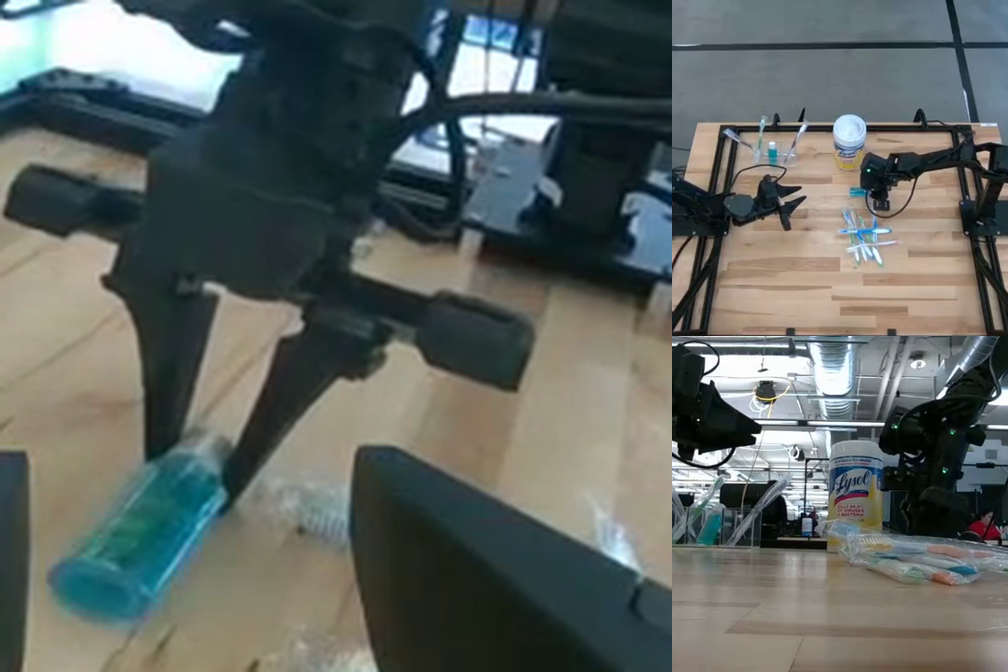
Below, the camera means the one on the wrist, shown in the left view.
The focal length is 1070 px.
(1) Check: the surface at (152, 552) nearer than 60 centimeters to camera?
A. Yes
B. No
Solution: A. Yes
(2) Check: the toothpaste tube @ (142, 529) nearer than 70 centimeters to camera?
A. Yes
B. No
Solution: A. Yes
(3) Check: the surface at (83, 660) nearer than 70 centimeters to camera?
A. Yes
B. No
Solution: A. Yes
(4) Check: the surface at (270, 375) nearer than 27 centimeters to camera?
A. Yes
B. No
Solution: B. No
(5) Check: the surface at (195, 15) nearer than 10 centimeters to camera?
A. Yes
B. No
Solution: B. No
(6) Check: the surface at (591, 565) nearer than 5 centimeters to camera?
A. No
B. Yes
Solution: A. No
